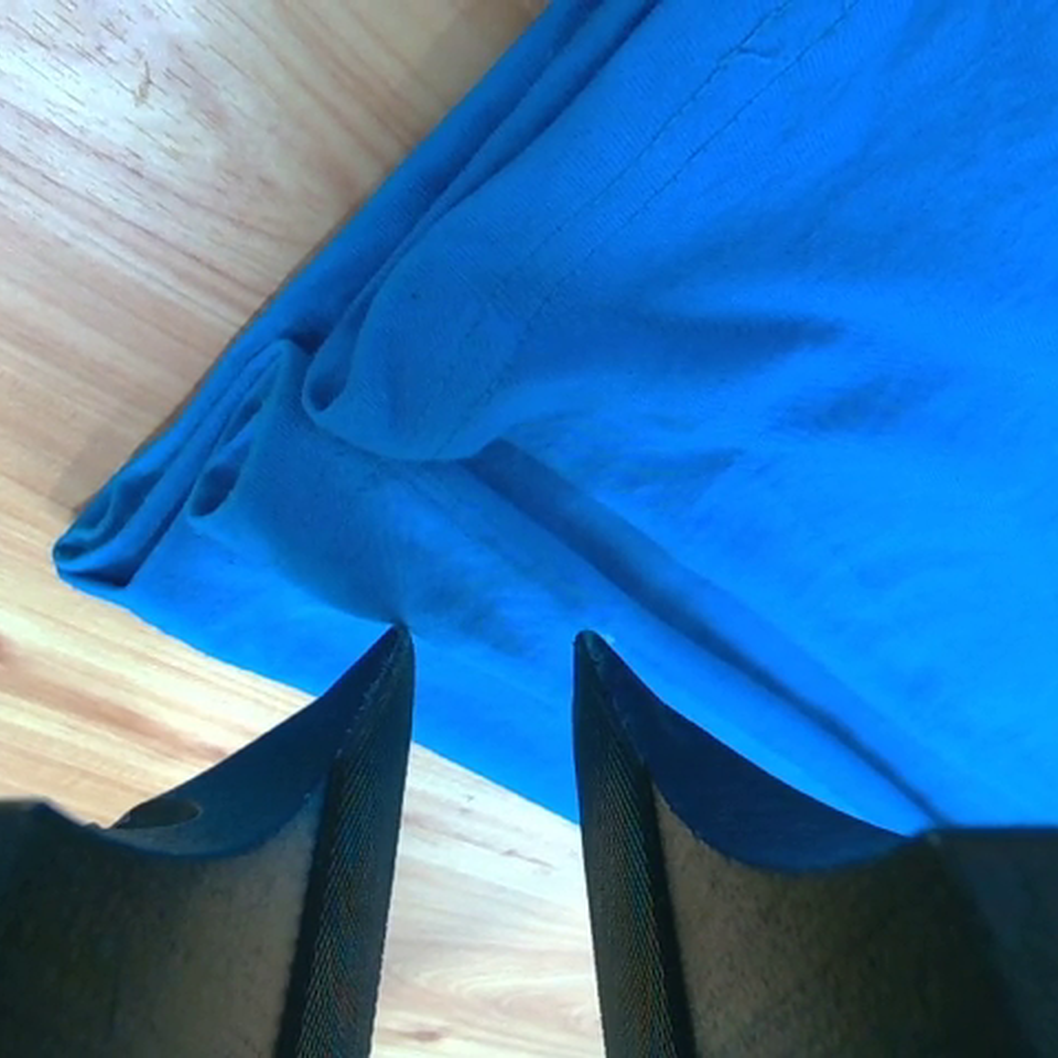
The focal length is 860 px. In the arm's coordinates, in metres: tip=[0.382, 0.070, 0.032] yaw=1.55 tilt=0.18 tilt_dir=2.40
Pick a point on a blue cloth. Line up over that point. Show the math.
Blue cloth: pixel (750, 351)
Where the gripper would land: (485, 616)
Offset right in the image ≈ 0.039 m
Offset up in the image ≈ 0.051 m
Image right, in the arm's axes = (cos(yaw), sin(yaw)) = (cos(1.55), sin(1.55)) = (0.021, 1.000)
Image up, in the arm's axes = (-sin(yaw), cos(yaw)) = (-1.000, 0.021)
Move = offset right * image right + offset up * image up = 0.039 * (0.021, 1.000) + 0.051 * (-1.000, 0.021) = (-0.050, 0.040) m
Goal = tip + move = (0.382, 0.070) + (-0.050, 0.040) = (0.332, 0.110) m
Distance to move = sqrt((-0.050)^2 + 0.040^2) = 0.064 m
Lined up before the move (within 0.02 m)? 0.064 >= 0.02, so no
